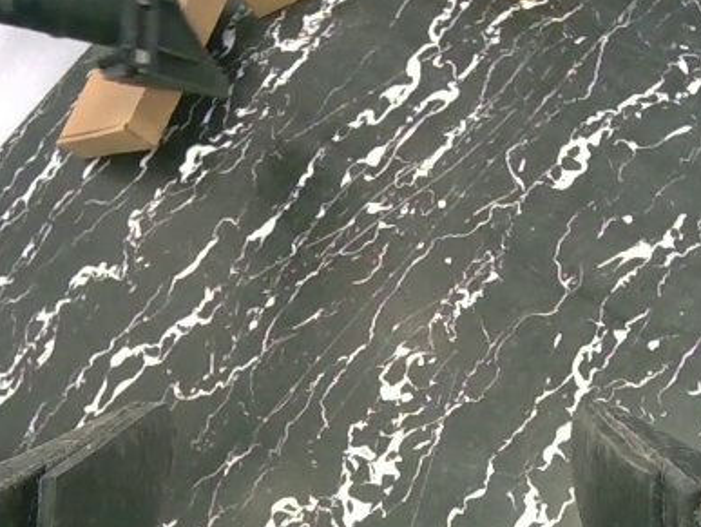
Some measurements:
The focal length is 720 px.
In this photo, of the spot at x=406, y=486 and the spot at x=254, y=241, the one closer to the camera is the spot at x=406, y=486.
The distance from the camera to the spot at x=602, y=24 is 54.7cm.
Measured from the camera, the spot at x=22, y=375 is 65.3cm away.
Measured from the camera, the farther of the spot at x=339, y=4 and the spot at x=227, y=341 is the spot at x=339, y=4.
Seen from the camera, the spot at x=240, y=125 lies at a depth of 67.3cm.
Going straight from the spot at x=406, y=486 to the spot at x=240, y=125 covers 37.4cm.
